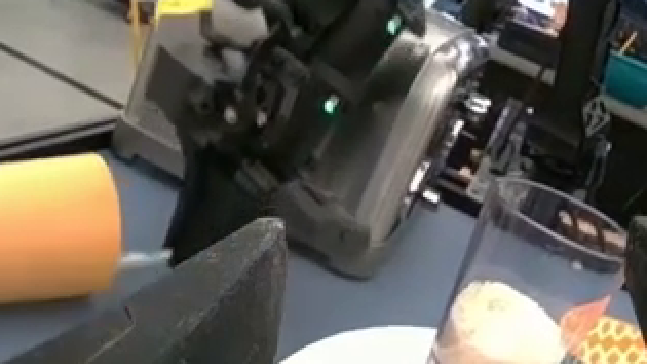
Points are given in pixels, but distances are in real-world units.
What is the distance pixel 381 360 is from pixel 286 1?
0.783ft

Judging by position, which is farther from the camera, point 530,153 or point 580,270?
point 530,153

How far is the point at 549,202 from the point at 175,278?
33.4cm

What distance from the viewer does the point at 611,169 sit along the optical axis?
3.488 feet

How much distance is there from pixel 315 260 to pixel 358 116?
122mm

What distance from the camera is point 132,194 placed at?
1.754ft

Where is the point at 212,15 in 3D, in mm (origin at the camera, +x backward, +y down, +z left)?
(-348, -87, 57)

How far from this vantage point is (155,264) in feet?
1.49

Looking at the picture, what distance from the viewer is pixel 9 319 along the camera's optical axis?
1.214 ft

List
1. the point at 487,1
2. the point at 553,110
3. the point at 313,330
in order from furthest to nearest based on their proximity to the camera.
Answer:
the point at 487,1 → the point at 553,110 → the point at 313,330

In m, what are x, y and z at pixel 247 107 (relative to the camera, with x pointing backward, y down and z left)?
(-0.362, -0.040, 0.040)

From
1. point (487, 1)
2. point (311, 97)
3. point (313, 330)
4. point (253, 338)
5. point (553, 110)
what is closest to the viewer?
point (253, 338)

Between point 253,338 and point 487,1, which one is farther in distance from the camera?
point 487,1

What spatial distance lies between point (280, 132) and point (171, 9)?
92mm

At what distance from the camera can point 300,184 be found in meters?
0.38

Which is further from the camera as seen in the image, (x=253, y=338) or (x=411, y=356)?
(x=411, y=356)

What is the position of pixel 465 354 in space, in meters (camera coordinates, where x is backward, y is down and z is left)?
(-0.360, 0.093, -0.077)

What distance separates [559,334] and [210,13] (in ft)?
0.81

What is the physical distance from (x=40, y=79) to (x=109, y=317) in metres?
3.45

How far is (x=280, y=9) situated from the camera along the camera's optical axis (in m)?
0.34

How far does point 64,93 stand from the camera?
317.4 centimetres

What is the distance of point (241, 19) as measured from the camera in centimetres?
34.8

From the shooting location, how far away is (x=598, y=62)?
639 mm
